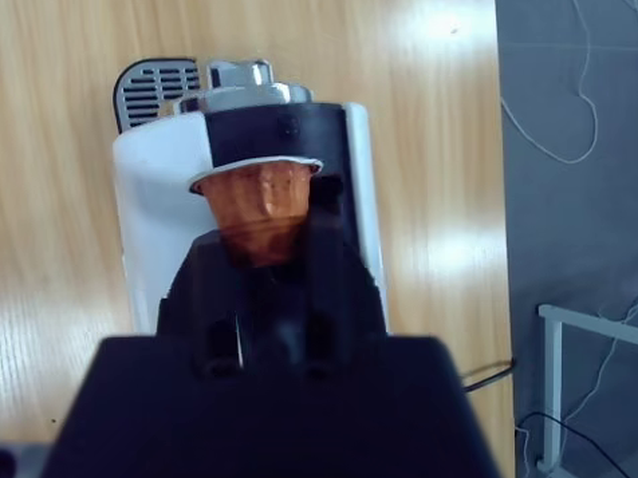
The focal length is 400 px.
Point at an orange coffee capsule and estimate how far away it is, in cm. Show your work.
Pixel: (260, 209)
Edge pixels: (255, 161), (261, 266)
Apparent size = √((261 − 255)² + (266 − 161)²) = 105 px
Actual size ≈ 2.8 cm
Depth = focal length × actual size ÷ apparent size = 400 × 2.8 ÷ 105 = 10.7 cm
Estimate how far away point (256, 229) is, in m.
0.105
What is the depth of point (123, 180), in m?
0.137
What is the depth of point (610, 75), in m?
1.651
